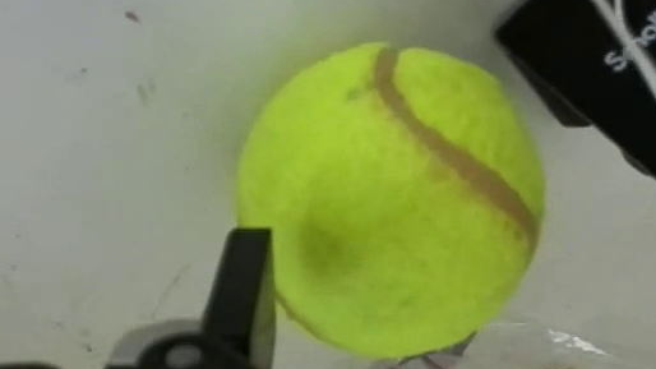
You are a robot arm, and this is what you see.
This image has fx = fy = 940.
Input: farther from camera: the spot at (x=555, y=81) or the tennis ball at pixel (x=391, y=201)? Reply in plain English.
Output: The spot at (x=555, y=81) is more distant.
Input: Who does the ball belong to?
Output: I can't tell who owns it from the photo.
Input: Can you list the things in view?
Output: A tennis ball, black gripper parts, a pale surface.
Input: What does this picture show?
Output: A bright yellow-green tennis ball sits on a pale, slightly marked surface, with black gripper parts reaching in from the edges.
